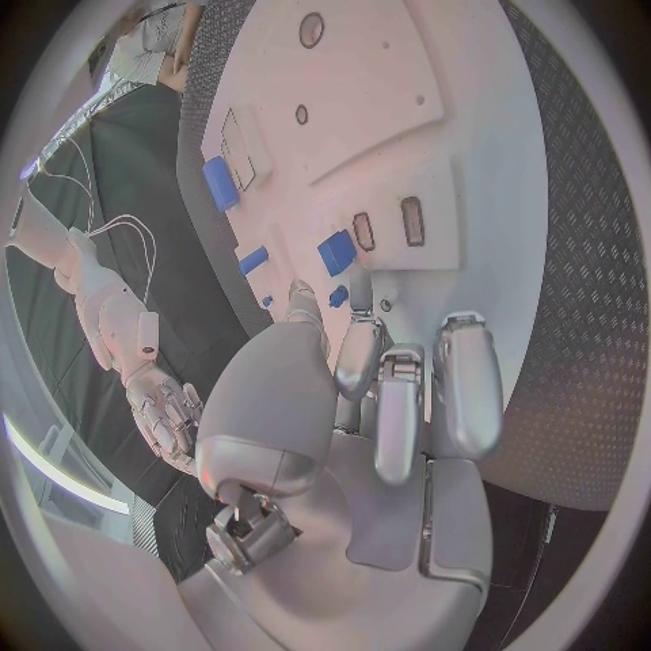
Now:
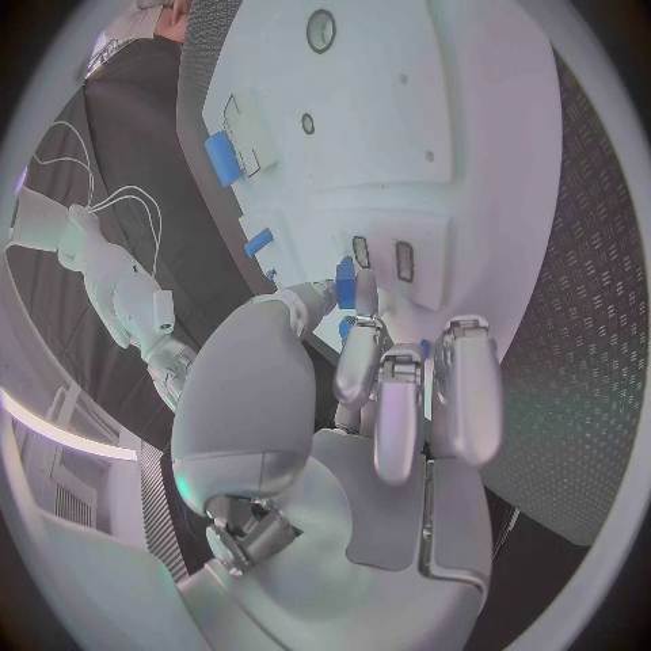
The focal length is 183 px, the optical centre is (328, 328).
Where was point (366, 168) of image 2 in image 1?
[362, 134]
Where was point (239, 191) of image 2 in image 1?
[235, 221]
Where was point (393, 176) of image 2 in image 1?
[389, 131]
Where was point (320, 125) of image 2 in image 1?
[313, 111]
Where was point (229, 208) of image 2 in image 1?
[225, 242]
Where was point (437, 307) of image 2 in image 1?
[456, 264]
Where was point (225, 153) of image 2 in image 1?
[222, 175]
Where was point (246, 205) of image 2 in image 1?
[241, 235]
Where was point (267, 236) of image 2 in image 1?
[263, 255]
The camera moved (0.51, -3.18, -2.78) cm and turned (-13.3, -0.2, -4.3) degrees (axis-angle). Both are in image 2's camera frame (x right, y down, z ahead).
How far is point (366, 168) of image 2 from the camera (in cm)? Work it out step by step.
Same point in image 1: (362, 134)
Lens distortion: too large to triangulate
Depth ≈ 8.7 cm
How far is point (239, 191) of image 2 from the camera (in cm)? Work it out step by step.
Same point in image 1: (235, 221)
Lens distortion: too large to triangulate
Depth ≈ 24.5 cm
